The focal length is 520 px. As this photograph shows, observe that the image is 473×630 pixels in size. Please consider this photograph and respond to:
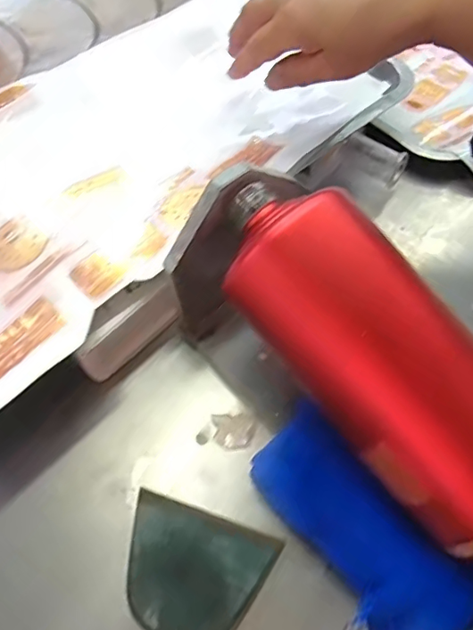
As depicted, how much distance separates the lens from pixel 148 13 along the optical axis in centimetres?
50.6

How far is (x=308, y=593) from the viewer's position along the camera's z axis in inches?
12.09

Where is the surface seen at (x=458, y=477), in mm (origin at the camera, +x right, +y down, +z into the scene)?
(99, 69, 240)

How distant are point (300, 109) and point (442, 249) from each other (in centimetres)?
15.9

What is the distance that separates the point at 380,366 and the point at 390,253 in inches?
2.17

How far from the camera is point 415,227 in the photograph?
0.406 meters

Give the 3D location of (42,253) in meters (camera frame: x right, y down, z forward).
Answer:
(-0.121, -0.042, 0.337)

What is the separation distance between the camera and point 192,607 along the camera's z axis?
0.981ft

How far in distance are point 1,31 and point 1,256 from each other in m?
0.291

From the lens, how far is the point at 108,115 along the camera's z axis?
39.2 centimetres

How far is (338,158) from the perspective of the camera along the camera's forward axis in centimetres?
41.5

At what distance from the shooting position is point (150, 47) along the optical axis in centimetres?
41.8

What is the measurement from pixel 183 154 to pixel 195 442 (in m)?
0.200

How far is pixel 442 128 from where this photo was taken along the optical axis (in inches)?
17.80

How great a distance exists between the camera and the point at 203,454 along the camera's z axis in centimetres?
33.8

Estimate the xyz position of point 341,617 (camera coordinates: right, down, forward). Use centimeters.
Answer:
(5.6, 15.2, 30.0)

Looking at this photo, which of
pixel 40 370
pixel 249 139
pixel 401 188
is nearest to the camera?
pixel 40 370

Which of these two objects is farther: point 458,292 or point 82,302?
point 458,292

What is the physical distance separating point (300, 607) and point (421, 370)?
5.88 inches

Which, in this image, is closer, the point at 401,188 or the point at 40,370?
the point at 40,370

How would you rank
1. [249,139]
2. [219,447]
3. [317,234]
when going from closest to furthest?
[317,234] < [219,447] < [249,139]

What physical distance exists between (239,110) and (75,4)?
10.38 inches
